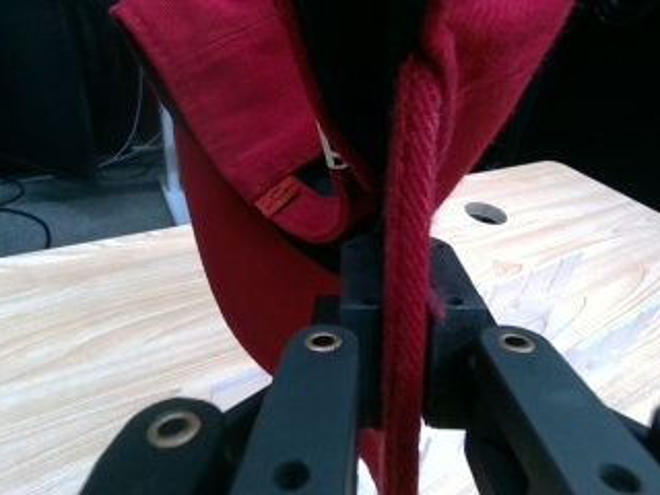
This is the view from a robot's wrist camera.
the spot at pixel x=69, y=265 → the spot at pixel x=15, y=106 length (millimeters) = 1285
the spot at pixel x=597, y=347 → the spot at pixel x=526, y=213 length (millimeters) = 283
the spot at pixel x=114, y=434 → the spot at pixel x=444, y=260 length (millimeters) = 232
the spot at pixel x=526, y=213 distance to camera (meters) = 0.522
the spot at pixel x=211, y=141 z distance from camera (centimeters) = 13.1
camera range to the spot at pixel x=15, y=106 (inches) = 52.5
